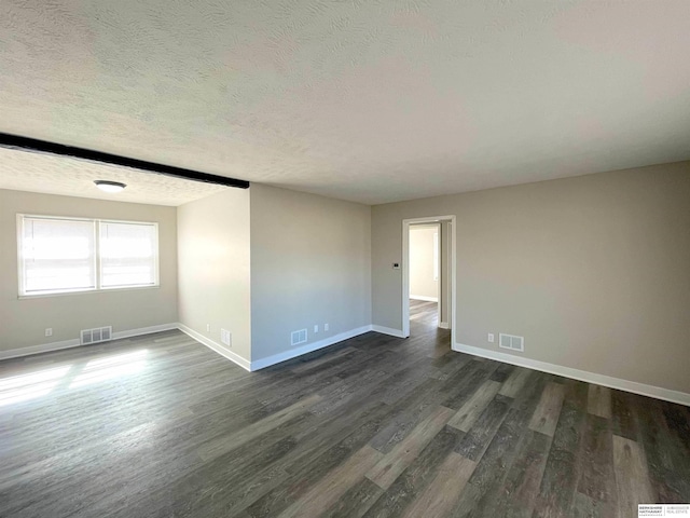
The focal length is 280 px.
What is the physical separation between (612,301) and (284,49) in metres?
4.25

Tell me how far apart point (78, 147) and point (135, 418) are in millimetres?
2591

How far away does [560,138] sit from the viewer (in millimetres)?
2328

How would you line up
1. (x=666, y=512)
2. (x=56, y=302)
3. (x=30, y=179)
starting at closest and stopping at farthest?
1. (x=666, y=512)
2. (x=30, y=179)
3. (x=56, y=302)

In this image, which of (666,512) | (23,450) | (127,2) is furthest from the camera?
(23,450)

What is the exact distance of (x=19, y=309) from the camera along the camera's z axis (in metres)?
4.28

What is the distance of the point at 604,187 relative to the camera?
3326 millimetres

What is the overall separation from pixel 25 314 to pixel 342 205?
5309 mm

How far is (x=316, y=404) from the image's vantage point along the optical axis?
2.96 metres

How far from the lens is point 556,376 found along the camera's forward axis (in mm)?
3586

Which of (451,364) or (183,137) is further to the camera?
(451,364)

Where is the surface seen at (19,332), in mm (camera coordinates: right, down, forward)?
(-4986, 1133, 4258)

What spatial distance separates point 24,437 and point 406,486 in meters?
3.26

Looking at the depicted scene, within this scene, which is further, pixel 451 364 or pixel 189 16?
pixel 451 364

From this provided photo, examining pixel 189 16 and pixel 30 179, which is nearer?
pixel 189 16

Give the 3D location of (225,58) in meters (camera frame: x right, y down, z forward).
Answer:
(-0.58, -0.97, 1.34)

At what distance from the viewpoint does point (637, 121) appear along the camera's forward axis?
203 cm

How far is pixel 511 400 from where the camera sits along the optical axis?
3.01 metres

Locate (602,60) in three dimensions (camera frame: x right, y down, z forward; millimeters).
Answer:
(1278, -984, 1380)

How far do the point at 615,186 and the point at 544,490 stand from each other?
10.9 ft

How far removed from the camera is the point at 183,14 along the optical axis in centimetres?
109

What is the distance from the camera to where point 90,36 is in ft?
3.89

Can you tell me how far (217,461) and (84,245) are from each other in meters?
4.85
